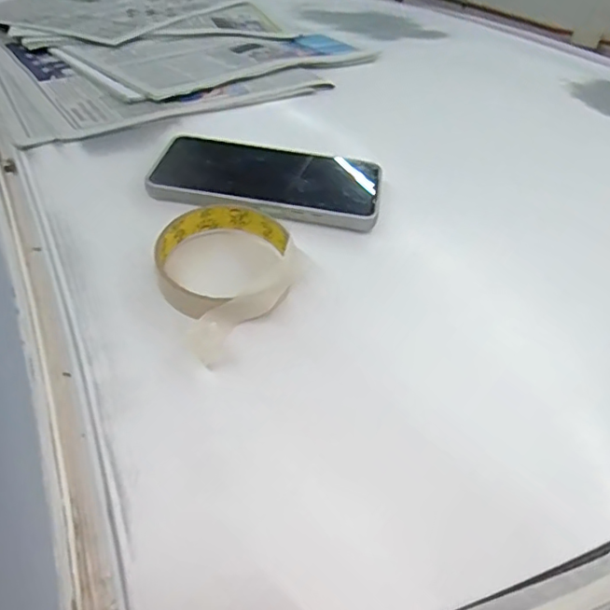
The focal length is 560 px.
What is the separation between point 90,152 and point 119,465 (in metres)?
0.28

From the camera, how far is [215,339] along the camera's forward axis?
0.30m

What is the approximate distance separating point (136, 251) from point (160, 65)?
0.931 ft

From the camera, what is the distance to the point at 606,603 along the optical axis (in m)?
0.26

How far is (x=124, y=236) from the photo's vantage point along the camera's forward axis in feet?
1.19

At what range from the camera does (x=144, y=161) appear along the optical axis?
427 mm

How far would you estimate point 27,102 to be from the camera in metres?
0.49

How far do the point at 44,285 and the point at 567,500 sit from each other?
0.41 m

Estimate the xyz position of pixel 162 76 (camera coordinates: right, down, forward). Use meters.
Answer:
(-0.133, -0.214, 0.523)

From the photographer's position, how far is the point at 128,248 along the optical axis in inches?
13.92

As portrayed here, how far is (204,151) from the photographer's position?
1.406ft

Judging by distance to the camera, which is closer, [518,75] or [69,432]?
[69,432]

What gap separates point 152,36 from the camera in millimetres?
626

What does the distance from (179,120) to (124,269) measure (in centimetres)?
19.4

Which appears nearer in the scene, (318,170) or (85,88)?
(318,170)

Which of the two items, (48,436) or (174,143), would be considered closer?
(48,436)

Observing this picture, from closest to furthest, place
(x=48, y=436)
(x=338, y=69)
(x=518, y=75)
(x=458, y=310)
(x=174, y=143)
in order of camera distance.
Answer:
(x=48, y=436) < (x=174, y=143) < (x=458, y=310) < (x=338, y=69) < (x=518, y=75)

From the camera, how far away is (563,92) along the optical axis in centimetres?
68.4

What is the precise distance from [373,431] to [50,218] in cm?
26.7

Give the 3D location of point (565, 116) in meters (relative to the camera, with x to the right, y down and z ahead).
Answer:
(0.304, -0.220, 0.653)

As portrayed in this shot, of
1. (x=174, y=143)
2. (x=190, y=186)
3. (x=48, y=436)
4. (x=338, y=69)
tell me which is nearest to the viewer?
(x=48, y=436)

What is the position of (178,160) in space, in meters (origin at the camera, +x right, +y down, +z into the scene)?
(-0.093, -0.106, 0.414)

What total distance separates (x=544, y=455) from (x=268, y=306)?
277 millimetres
